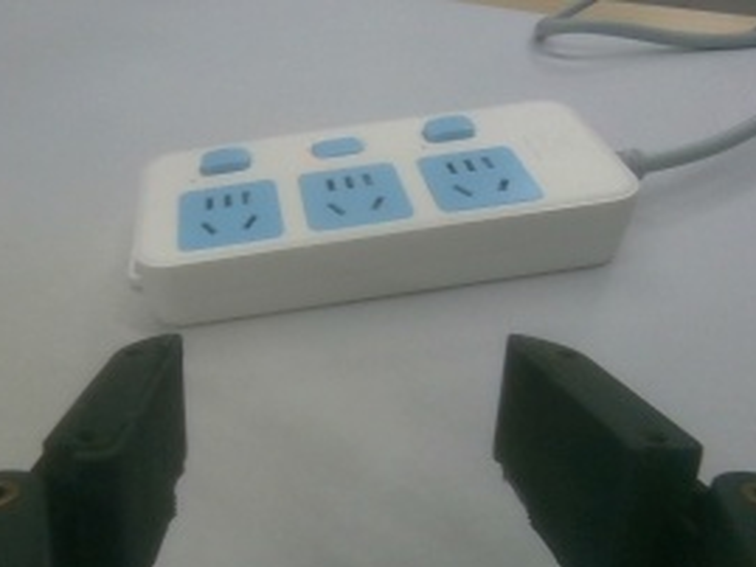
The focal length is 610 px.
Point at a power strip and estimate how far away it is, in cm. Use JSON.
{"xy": [411, 203], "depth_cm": 19.9}
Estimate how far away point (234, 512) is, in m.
0.162
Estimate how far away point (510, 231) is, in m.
0.195
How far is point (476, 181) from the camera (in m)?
0.203
